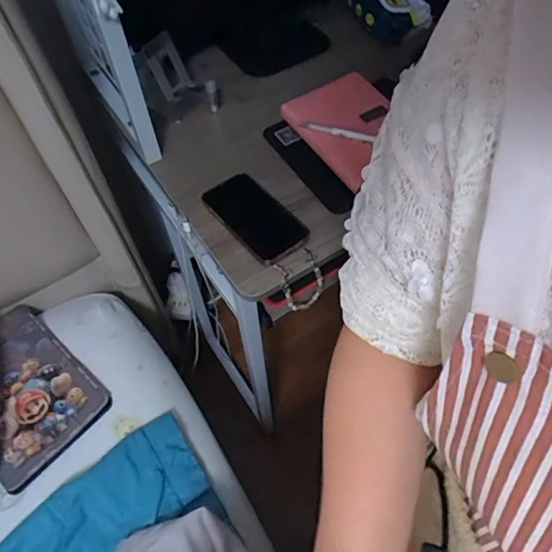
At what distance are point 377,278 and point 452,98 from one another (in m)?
0.135

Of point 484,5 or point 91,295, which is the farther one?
point 91,295

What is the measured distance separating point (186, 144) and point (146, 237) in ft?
2.173

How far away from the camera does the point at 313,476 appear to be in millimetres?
1199

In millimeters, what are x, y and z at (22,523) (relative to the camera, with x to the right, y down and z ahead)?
(-352, 344, 687)

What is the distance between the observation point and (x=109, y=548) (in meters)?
0.677

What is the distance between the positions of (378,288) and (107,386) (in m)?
0.608

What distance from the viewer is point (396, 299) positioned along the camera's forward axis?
31.5cm

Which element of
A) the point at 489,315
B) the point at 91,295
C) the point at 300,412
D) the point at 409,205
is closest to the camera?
the point at 489,315

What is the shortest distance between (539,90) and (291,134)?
2.024ft

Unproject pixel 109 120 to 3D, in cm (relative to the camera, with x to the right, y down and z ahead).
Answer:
(-39.4, -36.9, 117.0)

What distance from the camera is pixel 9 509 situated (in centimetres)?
71.1

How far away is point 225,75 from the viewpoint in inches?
32.59

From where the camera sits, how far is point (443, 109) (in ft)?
0.730

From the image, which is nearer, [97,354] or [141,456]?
[141,456]

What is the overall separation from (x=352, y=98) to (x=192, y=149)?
0.253m

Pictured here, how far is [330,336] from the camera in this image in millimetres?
1373

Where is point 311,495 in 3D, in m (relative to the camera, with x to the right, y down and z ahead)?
(0.084, 0.517, 1.162)

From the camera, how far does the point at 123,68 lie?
61.7 centimetres

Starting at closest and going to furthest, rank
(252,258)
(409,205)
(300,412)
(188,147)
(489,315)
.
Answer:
(489,315), (409,205), (252,258), (188,147), (300,412)

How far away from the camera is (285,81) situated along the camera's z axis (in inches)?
32.54

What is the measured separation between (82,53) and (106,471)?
695mm

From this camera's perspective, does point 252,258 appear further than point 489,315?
Yes
